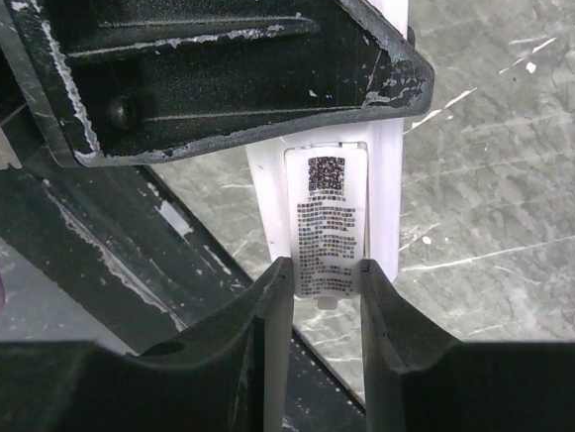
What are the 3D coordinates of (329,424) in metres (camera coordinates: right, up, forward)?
(0.041, -0.204, 0.419)

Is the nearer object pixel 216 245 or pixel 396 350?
pixel 396 350

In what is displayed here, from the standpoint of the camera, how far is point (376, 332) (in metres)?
0.082

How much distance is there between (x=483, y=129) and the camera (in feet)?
0.938

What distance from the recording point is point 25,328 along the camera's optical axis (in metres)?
0.384

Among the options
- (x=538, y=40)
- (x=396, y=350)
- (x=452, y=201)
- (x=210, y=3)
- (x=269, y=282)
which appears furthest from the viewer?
(x=452, y=201)

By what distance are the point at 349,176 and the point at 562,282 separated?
304 millimetres

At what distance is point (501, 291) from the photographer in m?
0.344

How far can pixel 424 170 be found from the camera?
0.303 meters

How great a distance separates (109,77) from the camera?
0.308ft

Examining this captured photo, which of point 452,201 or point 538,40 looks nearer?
point 538,40

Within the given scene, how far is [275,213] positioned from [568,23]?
0.246 m

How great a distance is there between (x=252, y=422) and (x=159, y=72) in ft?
0.248

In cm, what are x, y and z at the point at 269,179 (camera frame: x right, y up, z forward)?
(-0.5, 1.1, 13.7)

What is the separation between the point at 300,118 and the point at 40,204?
0.289m

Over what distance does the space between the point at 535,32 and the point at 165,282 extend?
32.4 centimetres

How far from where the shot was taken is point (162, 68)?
3.90 inches

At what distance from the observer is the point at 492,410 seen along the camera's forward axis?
2.9 centimetres

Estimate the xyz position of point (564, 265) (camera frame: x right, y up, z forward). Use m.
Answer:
(0.228, -0.041, 0.328)

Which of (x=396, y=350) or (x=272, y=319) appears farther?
(x=272, y=319)

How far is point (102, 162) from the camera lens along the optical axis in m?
0.096

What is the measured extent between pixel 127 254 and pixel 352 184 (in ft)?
0.856

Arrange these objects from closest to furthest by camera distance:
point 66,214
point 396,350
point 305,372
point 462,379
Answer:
point 462,379, point 396,350, point 66,214, point 305,372
